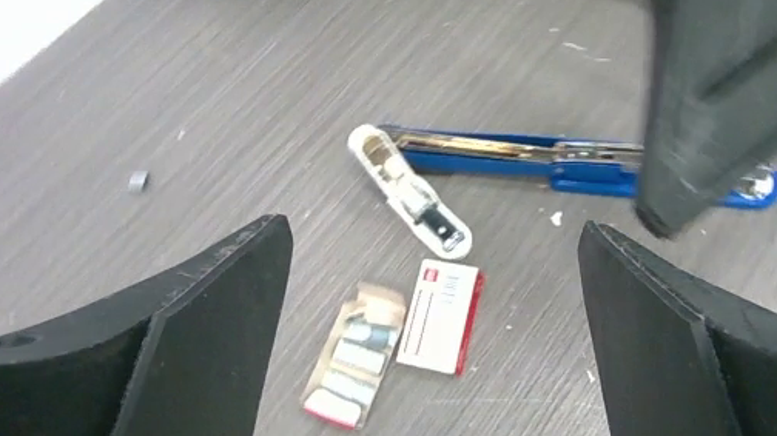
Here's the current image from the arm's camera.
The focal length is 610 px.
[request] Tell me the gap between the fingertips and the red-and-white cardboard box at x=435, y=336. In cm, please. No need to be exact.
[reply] Around 25 cm to the red-and-white cardboard box at x=435, y=336.
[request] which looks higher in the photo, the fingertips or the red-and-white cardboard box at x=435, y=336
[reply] The fingertips are higher in the photo.
